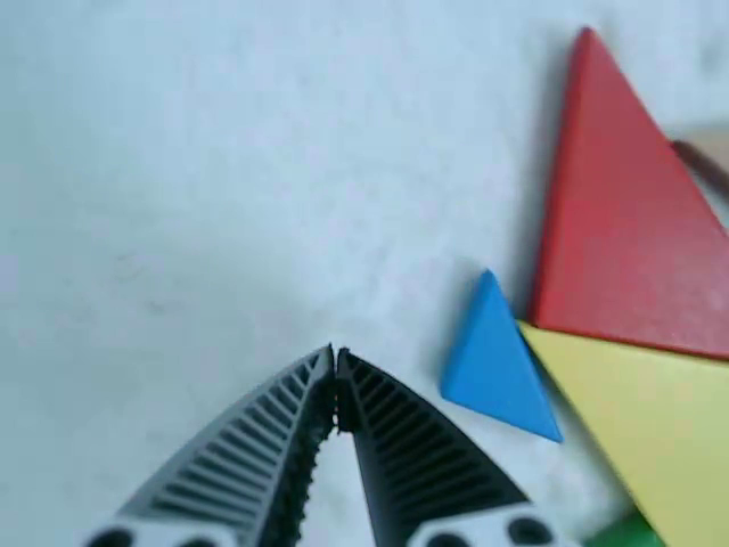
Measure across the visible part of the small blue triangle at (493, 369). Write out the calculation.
True size ≈ 2.4 cm
Edge pixels: (441, 392), (528, 354)
Size in pixels = √((528 - 441)² + (392 - 354)²) = 95 px
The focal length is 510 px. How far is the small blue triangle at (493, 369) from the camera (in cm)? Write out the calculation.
Depth = focal length × true size / size in pixels = 510 × 2.4 / 95 = 12.9 cm
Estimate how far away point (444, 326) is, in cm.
13.6
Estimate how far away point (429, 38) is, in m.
0.122
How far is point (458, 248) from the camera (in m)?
0.131
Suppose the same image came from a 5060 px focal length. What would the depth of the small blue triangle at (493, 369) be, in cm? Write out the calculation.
Depth = focal length × true size / size in pixels = 5060 × 2.4 / 95 = 127.8 cm
